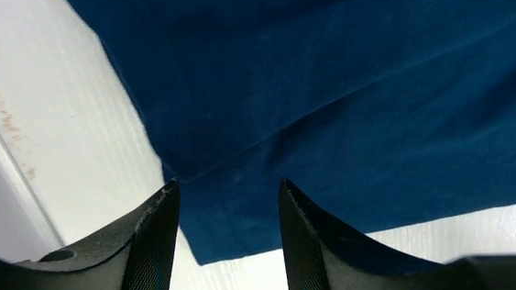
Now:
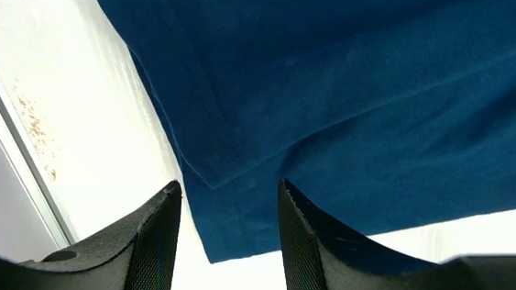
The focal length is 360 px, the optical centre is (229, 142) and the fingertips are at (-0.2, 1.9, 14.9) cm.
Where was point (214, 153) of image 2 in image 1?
[184, 143]
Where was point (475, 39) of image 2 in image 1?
out of view
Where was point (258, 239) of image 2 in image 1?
[249, 238]
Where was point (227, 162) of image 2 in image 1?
[201, 152]
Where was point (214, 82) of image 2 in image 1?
[184, 63]
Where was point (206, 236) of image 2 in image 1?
[192, 235]
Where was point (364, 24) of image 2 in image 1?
out of view
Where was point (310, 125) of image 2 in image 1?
[294, 108]
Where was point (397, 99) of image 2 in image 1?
[391, 74]
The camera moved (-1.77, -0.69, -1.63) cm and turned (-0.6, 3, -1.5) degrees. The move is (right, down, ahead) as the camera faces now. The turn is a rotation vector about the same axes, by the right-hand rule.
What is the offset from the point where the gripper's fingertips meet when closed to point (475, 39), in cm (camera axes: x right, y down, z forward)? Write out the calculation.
In image 1: out of view, so can't triangulate
Depth ~ 14.1 cm
Right of the camera ~ 9.8 cm
Down from the camera ~ -4.1 cm
Offset = (right, down, depth) - fingertips = (9.8, -4.1, 14.1) - (-0.2, 1.9, 14.9) = (10.0, -6.0, -0.8) cm
Between the fingers? no
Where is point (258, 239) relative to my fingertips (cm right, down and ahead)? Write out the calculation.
In image 1: (249, 238)
Lens distortion: small
Corrected for the turn = (249, 238) rotated by (0.6, -3, 1.5) degrees = (228, 234)
Parallax in x = 228 - 258 = -30 px
Pixels from centre = 228 - 229 = -1 px
Depth = (focal length * move right - pixels from centre * move ahead) / parallax = (360 * (-1.77) - (-1) * (-1.63)) / (-30) = (-637.2 - 1.63) / (-30) = -638.83 / (-30) = 21.3 cm
Right of the camera = (x - centre x) * depth / focal length = (258 - 229) * 21.3 / 360 = 1.7 cm
Down from the camera = (y - centre y) * depth / focal length = (239 - 142) * 21.3 / 360 = 5.7 cm
Offset = (right, down, depth) - fingertips = (1.7, 5.7, 21.3) - (-0.2, 1.9, 14.9) = (1.9, 3.8, 6.4) cm
Between the fingers? no
